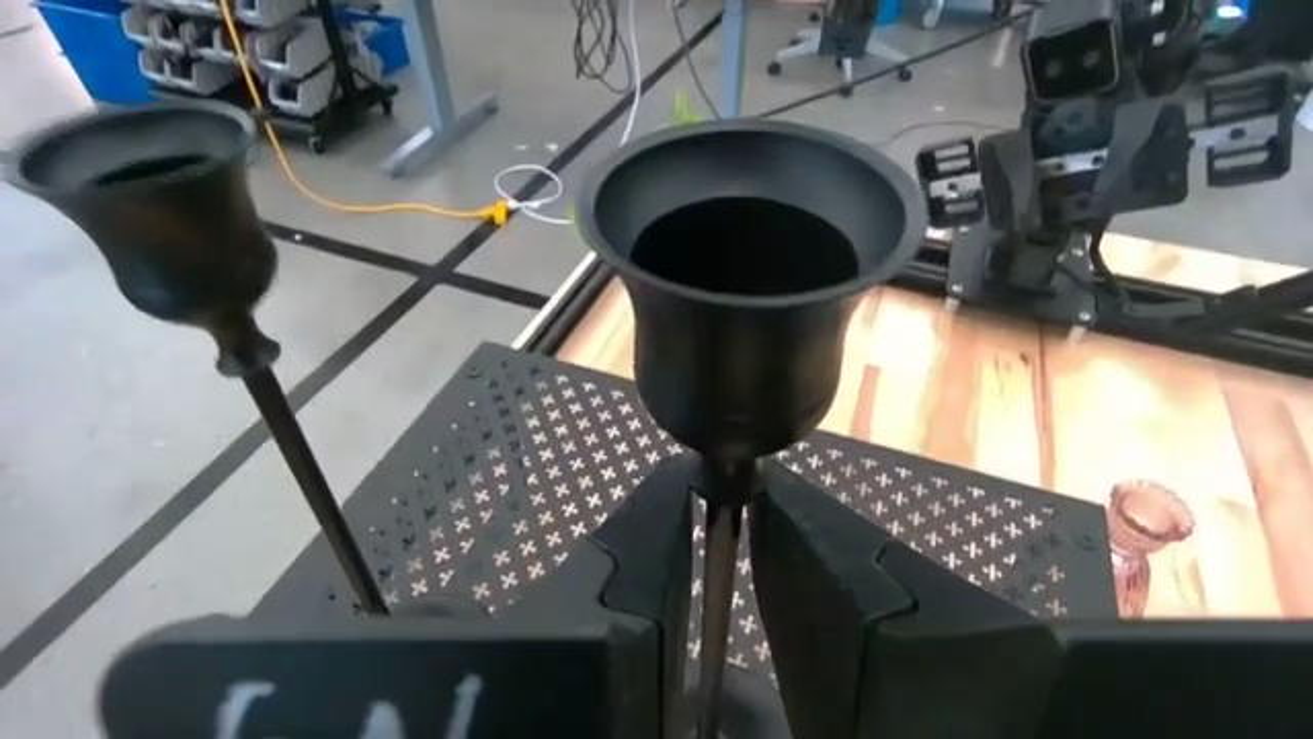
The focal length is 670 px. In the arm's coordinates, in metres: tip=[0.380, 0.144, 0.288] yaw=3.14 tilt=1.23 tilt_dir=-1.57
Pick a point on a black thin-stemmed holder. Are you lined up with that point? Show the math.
Black thin-stemmed holder: at (749, 226)
Spot straight below the gripper: below the picture
Offset right in the picture ≈ 0.002 m
Offset up in the picture ≈ 0.010 m
Picture right, in the arm's axes = (cos(yaw), sin(yaw)) = (cos(3.14), sin(3.14)) = (-1.000, 0.002)
Picture up, in the arm's axes = (-sin(yaw), cos(yaw)) = (-0.002, -1.000)
Move = offset right × picture right + offset up × picture up = 0.002 × (-1.000, 0.002) + 0.010 × (-0.002, -1.000) = (-0.002, -0.010) m
Target = tip + move = (0.380, 0.144) + (-0.002, -0.010) = (0.378, 0.134) m
Length of the move = √((-0.002)² + (-0.010)²) = 0.010 m
Lined up (within 0.02 m)? 0.010 < 0.02, so yes
